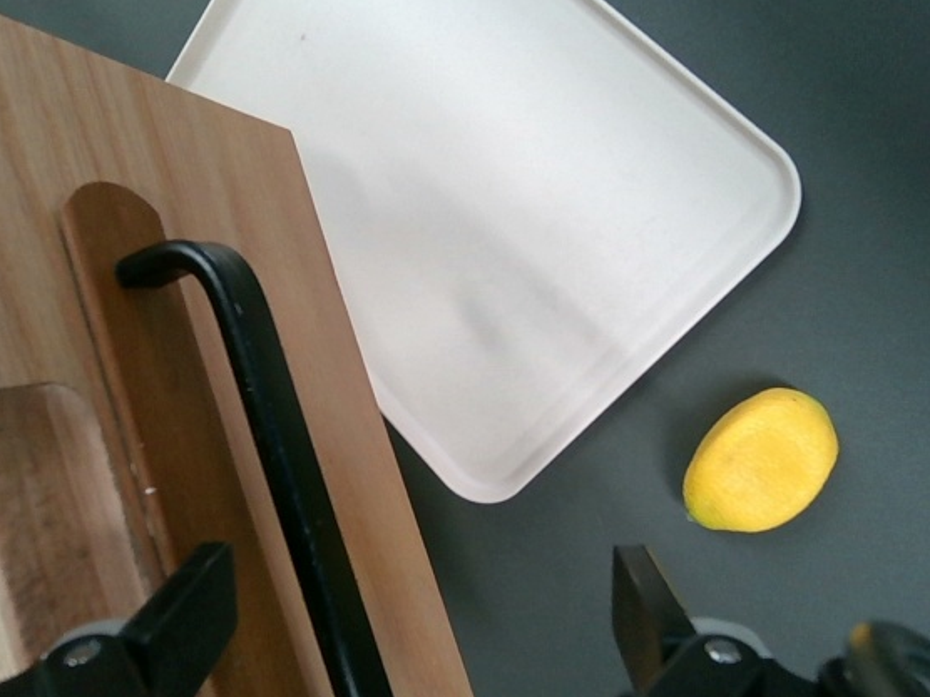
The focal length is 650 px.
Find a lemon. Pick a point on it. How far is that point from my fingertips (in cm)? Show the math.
Where the fingertips would meet: pixel (415, 556), depth ~ 15.5 cm
Lemon: pixel (761, 463), depth ~ 31.2 cm
Forward = object depth - fingertip depth = 31.2 - 15.5 = 15.7 cm
Right of the fingertips ~ 15.8 cm
Down from the fingertips ~ 0.9 cm
Distance = sqrt(forward**2 + right**2 + down**2) = sqrt(15.7**2 + 15.8**2 + 0.9**2) = 22.3 cm
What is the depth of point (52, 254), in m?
0.16
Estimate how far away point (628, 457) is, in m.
0.38
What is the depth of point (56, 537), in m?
0.14
